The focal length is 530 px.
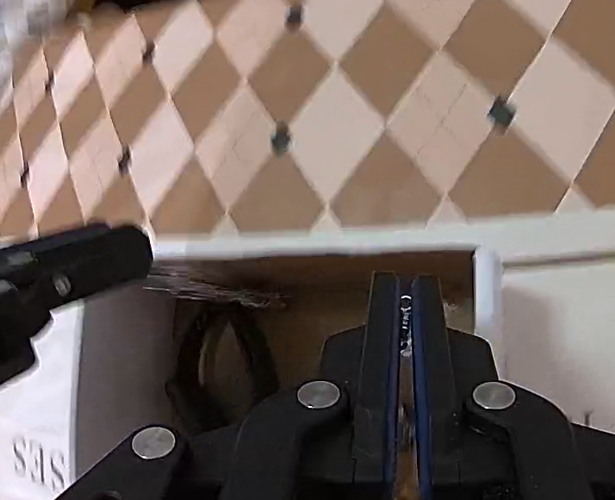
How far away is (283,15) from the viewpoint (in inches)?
12.43

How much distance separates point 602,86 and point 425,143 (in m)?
0.096

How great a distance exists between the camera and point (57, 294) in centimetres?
13.8

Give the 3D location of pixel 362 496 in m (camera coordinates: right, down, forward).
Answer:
(0.007, 0.039, 0.076)

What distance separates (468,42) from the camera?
0.259 metres

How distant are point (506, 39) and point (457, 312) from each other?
5.72 inches

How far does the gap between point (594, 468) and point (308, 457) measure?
4.4 centimetres

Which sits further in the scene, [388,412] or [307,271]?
[307,271]

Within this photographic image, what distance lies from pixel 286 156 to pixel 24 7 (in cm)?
42.6

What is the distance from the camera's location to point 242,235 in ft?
0.955

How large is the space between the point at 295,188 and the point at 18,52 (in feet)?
1.353

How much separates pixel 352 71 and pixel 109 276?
18.7cm

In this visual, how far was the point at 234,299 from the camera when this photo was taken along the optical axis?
267 millimetres

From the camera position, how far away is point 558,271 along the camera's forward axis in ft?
0.715

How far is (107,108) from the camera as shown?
1.202 ft

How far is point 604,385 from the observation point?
199 mm

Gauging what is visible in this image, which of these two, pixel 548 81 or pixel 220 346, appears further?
pixel 220 346

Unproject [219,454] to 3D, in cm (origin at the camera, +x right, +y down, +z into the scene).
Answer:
(-1.5, 3.3, 8.1)

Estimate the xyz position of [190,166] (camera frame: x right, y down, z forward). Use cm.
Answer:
(-7.2, -4.8, 31.8)

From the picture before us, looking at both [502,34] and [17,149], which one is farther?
[17,149]

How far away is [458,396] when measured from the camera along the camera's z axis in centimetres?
8.7

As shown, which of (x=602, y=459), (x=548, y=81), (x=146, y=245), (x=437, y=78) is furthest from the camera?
(x=437, y=78)

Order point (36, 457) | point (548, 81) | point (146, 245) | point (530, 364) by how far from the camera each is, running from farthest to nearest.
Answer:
point (36, 457)
point (548, 81)
point (530, 364)
point (146, 245)
